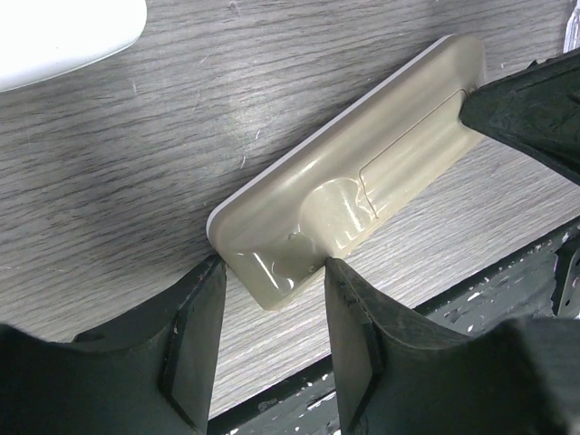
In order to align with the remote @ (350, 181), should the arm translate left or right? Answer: Right
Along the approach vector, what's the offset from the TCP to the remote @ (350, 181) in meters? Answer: 0.019m
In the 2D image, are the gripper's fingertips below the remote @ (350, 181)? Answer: Yes
